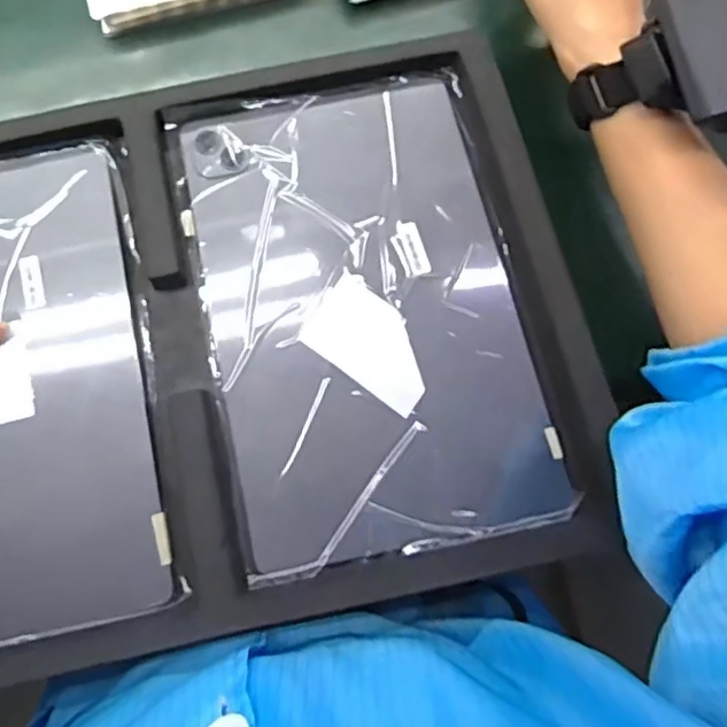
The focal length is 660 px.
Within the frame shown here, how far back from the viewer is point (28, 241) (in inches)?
13.83

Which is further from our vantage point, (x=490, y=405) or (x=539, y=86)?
(x=539, y=86)

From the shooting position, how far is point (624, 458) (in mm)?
326

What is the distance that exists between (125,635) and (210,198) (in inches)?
9.04

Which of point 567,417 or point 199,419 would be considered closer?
point 199,419

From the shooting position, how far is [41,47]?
15.15 inches

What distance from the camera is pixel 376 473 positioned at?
14.51 inches

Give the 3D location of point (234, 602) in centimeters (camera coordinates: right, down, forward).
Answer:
(-6.5, 11.0, 34.1)

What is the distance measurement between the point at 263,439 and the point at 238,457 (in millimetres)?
16

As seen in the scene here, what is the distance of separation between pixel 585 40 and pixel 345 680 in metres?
0.322

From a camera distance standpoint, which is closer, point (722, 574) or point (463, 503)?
point (722, 574)

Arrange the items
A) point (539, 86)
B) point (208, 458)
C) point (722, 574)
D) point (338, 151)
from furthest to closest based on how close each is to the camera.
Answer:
point (539, 86) → point (338, 151) → point (208, 458) → point (722, 574)

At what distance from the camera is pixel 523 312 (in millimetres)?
393

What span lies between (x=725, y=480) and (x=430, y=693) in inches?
5.29

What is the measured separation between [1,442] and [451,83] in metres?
0.336

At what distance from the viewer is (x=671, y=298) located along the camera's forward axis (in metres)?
0.349

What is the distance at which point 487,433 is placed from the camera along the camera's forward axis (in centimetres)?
38.5

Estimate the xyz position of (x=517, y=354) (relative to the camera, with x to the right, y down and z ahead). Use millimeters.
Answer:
(81, -9, 389)

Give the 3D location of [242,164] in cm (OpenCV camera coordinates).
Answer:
(-7.2, -11.8, 37.2)

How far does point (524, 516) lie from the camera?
37.8 cm

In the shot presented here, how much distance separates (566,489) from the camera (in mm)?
382

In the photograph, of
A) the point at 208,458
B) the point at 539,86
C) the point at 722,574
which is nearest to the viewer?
the point at 722,574

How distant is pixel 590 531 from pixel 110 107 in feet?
1.127
